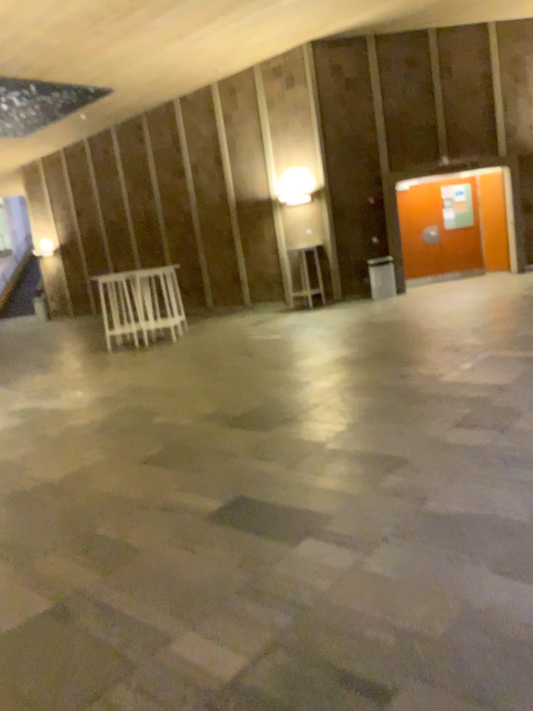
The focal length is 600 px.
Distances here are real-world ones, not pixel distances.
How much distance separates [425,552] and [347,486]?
0.77 m

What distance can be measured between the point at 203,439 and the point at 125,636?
6.94ft

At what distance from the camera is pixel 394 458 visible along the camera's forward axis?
3293 mm

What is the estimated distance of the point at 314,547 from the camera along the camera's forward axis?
2.46 metres

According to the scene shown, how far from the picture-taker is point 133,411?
4.93 metres

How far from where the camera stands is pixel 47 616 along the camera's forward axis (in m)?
2.24

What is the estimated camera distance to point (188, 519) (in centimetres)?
290

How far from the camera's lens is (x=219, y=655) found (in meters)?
1.86

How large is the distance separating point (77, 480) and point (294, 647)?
222 cm

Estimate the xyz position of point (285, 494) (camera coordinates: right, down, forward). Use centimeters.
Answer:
(10, 74, 302)

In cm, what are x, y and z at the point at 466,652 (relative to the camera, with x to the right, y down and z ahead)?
(58, 87, 171)

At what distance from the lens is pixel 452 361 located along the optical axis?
4.98 meters

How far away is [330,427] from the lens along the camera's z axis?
401 centimetres

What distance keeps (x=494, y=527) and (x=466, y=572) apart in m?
0.37

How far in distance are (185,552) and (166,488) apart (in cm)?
78

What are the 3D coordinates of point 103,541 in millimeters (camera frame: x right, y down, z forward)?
(-767, 914, 2816)

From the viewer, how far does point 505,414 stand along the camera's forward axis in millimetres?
3701

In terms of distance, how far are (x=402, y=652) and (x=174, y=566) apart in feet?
3.49
